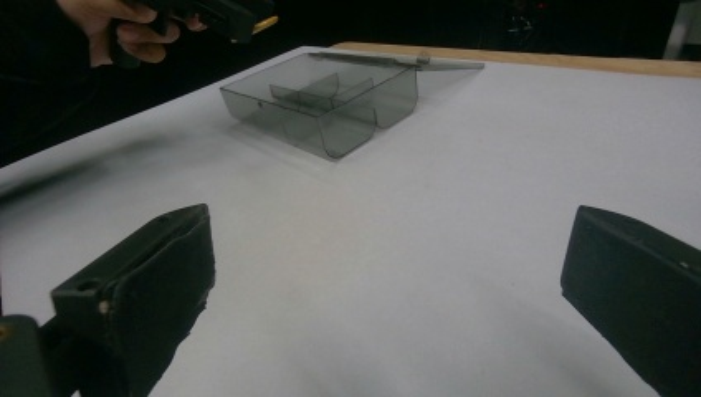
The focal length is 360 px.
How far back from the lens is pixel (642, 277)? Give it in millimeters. 70 mm
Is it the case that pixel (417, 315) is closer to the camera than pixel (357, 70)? yes
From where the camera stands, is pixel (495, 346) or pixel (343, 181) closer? pixel (495, 346)
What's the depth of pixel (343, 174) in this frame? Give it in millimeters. 289 mm
